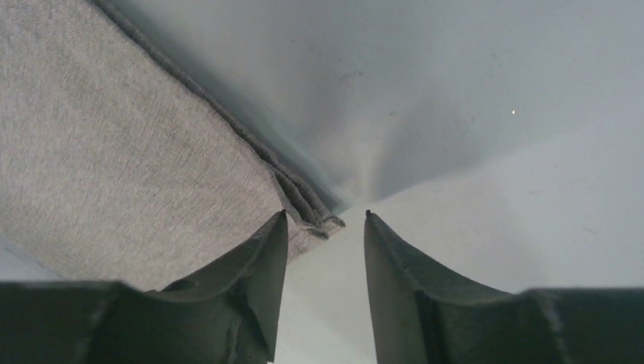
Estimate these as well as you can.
Work out how far the spot at pixel <380, 133> is from the camera's viewpoint. Give it in millimeters.
around 133 millimeters
The spot at pixel <317, 190> is how far from the camera, in millimeters?
around 162 millimeters
Is the spot at pixel <344, 106> more distant from the camera than 290 millimeters?
no
Depth estimate for the spot at pixel <93, 231>, please. Give it in millimeters.
around 257 millimeters
Is the spot at pixel <75, 233> in excess of 660 millimeters from the lens?
no
Estimate how far from the lens the spot at pixel <205, 11> is. Give it in millimeters.
around 122 millimeters
If I'm looking through this camera, how far away is the spot at pixel <494, 134>, in millimeters?
around 119 millimeters
